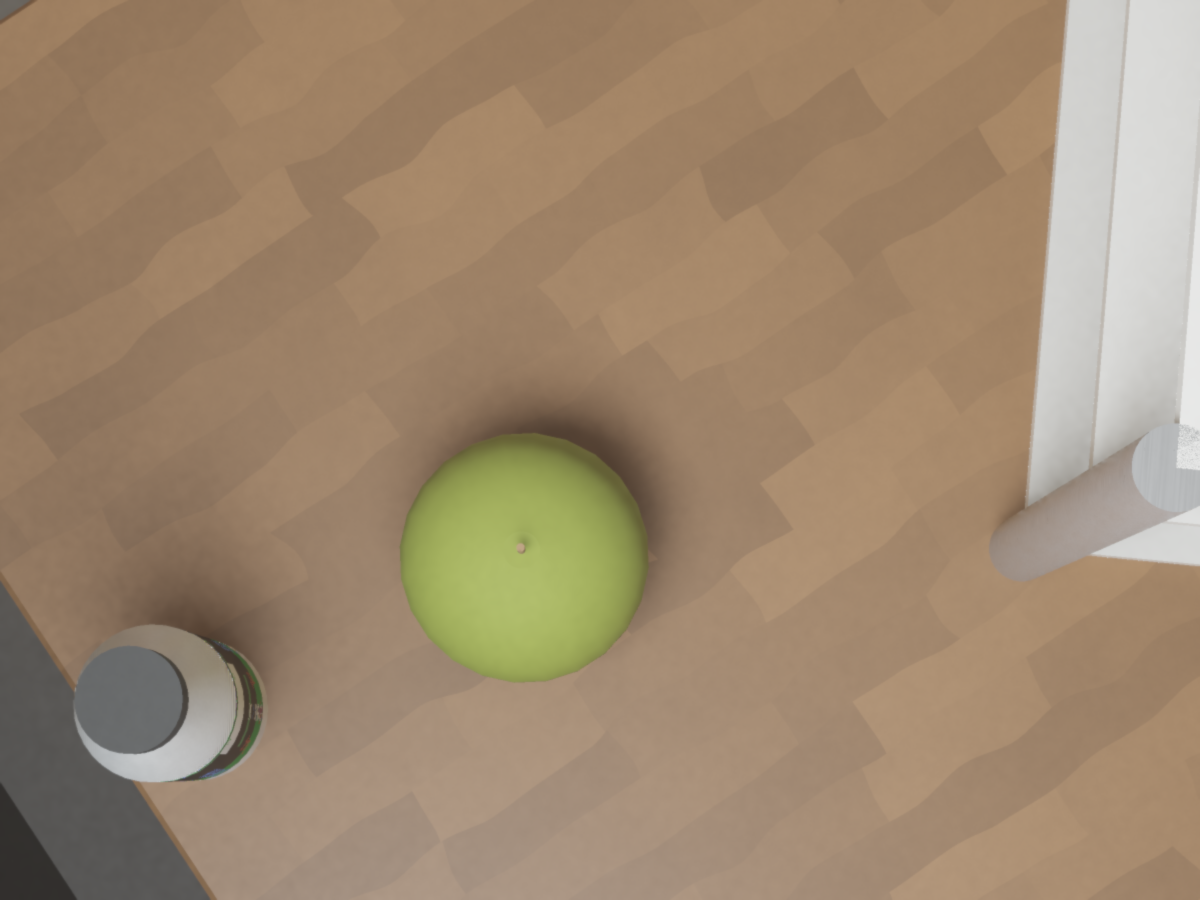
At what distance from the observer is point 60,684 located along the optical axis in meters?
1.67

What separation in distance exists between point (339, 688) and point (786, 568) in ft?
0.49

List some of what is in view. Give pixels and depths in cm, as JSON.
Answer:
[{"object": "bottle", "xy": [169, 705], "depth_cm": 84.4}]

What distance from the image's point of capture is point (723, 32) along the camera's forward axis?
101.0 cm

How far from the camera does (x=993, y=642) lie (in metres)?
0.99

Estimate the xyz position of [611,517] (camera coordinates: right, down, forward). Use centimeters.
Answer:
(0.4, 2.1, 93.2)

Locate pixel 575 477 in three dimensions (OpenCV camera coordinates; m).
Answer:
(-0.007, 0.008, 0.932)

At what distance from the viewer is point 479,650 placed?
3.056 feet

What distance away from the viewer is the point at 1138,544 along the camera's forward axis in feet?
3.23

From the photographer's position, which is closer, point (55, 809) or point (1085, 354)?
point (1085, 354)

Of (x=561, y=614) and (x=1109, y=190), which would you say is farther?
(x=1109, y=190)

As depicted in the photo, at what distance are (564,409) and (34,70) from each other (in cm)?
20.9

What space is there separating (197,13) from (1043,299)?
29.5 cm

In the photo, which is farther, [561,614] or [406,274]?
[406,274]

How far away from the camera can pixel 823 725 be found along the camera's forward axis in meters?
0.99

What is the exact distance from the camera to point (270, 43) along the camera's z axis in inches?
39.75

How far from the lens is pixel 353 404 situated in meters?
1.00

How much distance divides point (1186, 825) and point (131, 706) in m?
0.35
